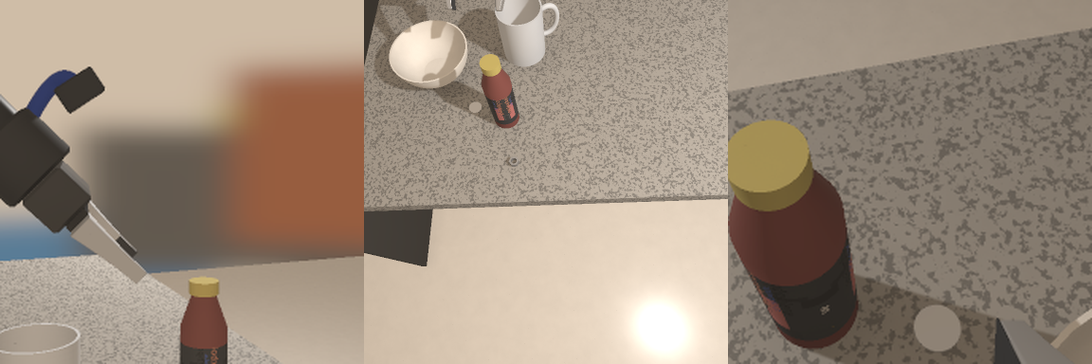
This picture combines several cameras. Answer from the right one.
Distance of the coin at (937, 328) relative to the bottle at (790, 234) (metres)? about 0.134 metres
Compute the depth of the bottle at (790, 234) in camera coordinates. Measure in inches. about 8.5 inches
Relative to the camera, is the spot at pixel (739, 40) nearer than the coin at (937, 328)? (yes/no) no
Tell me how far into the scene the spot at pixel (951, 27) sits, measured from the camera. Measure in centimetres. about 168.5 centimetres
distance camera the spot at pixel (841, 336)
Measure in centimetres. about 31.8 centimetres
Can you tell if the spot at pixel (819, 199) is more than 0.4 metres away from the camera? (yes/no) no
